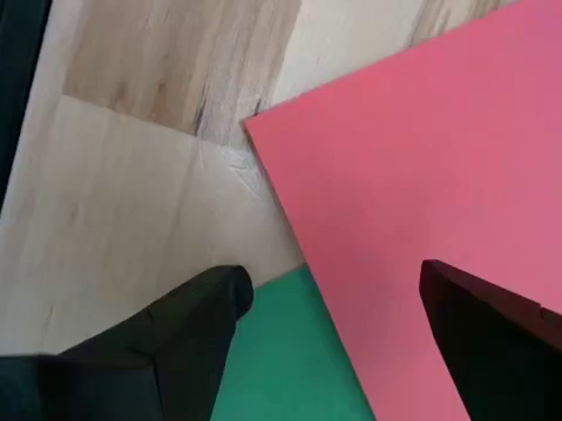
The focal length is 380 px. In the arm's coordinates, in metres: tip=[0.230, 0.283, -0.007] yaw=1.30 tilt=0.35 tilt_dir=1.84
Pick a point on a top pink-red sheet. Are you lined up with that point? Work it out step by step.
Top pink-red sheet: at (479, 157)
Where the gripper would land: (333, 276)
Gap right in the image ≈ 0.051 m
Gap up in the image ≈ 0.034 m
Image right, in the arm's axes = (cos(yaw), sin(yaw)) = (cos(1.30), sin(1.30)) = (0.267, 0.964)
Image up, in the arm's axes = (-sin(yaw), cos(yaw)) = (-0.964, 0.267)
Move = gap right · image right + gap up · image up = 0.051 · (0.267, 0.964) + 0.034 · (-0.964, 0.267) = (-0.019, 0.058) m
New position = tip + move = (0.230, 0.283) + (-0.019, 0.058) = (0.211, 0.341) m
Length of the move = √((-0.019)² + 0.058²) = 0.061 m
Lined up (within 0.02 m)? 0.061 ≥ 0.02, so no
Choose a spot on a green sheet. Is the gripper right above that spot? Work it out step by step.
Green sheet: at (285, 335)
Where the gripper would land: (333, 276)
Gap right in the image ≈ -0.014 m
Gap up in the image ≈ -0.017 m
Image right, in the arm's axes = (cos(yaw), sin(yaw)) = (cos(1.30), sin(1.30)) = (0.267, 0.964)
Image up, in the arm's axes = (-sin(yaw), cos(yaw)) = (-0.964, 0.267)
Move = gap right · image right + gap up · image up = -0.014 · (0.267, 0.964) + (-0.017) · (-0.964, 0.267) = (0.013, -0.018) m
New position = tip + move = (0.230, 0.283) + (0.013, -0.018) = (0.243, 0.265) m
Length of the move = √(0.013² + (-0.018)²) = 0.022 m
Lined up (within 0.02 m)? 0.022 ≥ 0.02, so no
